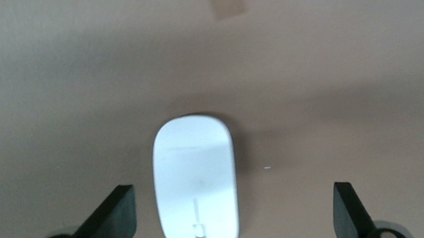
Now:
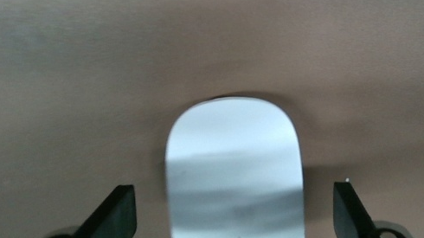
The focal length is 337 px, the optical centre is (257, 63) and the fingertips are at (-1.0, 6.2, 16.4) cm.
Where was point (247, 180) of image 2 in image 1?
[202, 163]
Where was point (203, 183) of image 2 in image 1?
[176, 165]
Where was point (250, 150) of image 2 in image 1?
[205, 146]
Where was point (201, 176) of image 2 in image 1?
[175, 161]
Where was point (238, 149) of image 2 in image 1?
[198, 145]
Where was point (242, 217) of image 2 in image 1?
[198, 186]
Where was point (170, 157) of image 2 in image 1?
[156, 150]
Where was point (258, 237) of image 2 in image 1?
[207, 197]
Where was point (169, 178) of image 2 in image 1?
[155, 162]
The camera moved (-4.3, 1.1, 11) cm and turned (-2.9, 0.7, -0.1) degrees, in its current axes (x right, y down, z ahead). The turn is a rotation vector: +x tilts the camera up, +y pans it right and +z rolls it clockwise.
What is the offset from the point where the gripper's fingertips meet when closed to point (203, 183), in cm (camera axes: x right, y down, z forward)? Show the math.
Same point in image 1: (176, 165)
Lens distortion: small
With the camera's turn undone = (176, 165) rotated by (2.9, -0.7, 0.1) degrees = (173, 147)
Shift in y = 147 - 183 = -36 px
Pixels from centre = 147 - 63 = 84 px
Depth = (focal length × move down - pixels from centre × move ahead) / shift = (337 × 1.1 - 84 × 11) / (-36) = (370.7 - 924) / (-36) = -553.3 / (-36) = 15.4 cm
Right of the camera = (x - centre x) × depth / focal length = (203 - 257) × 15.4 / 337 = -2.5 cm
Down from the camera = (y - centre y) × depth / focal length = (183 - 63) × 15.4 / 337 = 5.5 cm
From the fingertips = (right, down, depth) - fingertips = (-2.5, 5.5, 15.4) - (-1.0, 6.2, 16.4) = (-1.5, -0.7, -1.0) cm
Between the fingers? yes
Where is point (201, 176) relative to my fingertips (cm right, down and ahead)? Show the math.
Same point in image 1: (175, 161)
Lens distortion: small
With the camera's turn undone = (175, 161) rotated by (2.9, -0.7, 0.1) degrees = (172, 143)
Shift in y = 143 - 176 = -33 px
Pixels from centre = 143 - 63 = 80 px
Depth = (focal length × move down - pixels from centre × move ahead) / shift = (337 × 1.1 - 80 × 11) / (-33) = (370.7 - 880) / (-33) = -509.3 / (-33) = 15.4 cm
Right of the camera = (x - centre x) × depth / focal length = (201 - 257) × 15.4 / 337 = -2.6 cm
Down from the camera = (y - centre y) × depth / focal length = (176 - 63) × 15.4 / 337 = 5.2 cm
From the fingertips = (right, down, depth) - fingertips = (-2.6, 5.2, 15.4) - (-1.0, 6.2, 16.4) = (-1.6, -1.0, -1.0) cm
Between the fingers? maybe
